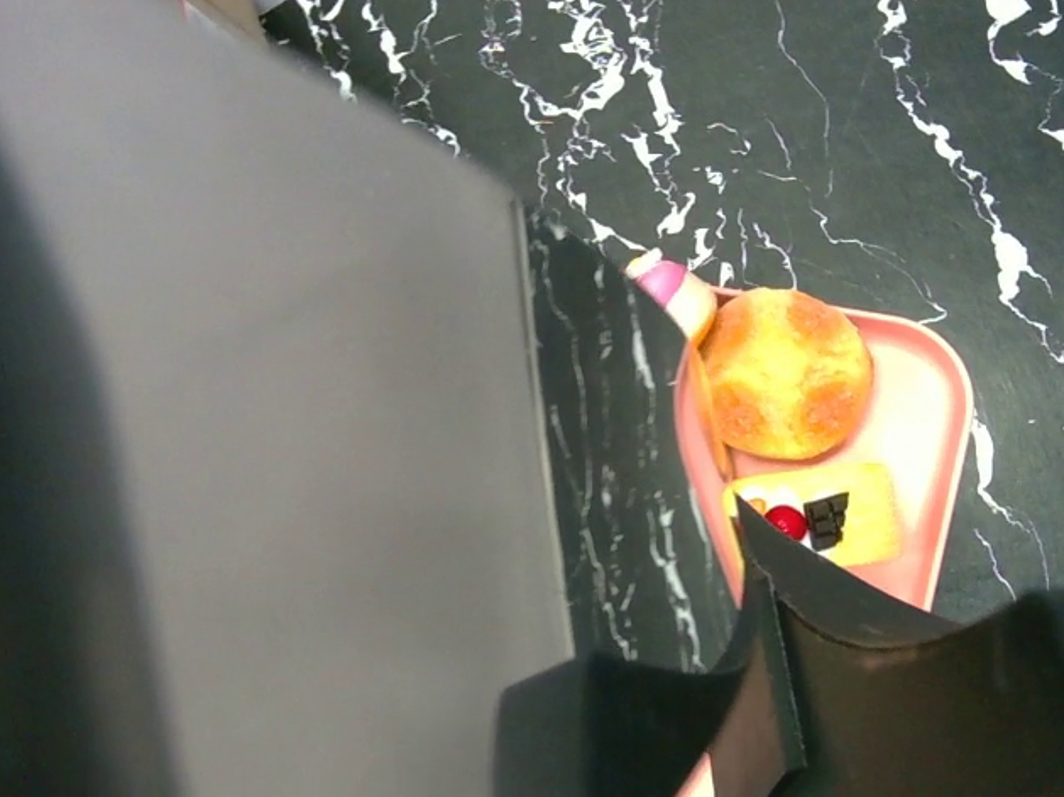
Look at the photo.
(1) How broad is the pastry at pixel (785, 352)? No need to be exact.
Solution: 59 mm
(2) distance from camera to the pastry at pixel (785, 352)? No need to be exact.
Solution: 266 mm
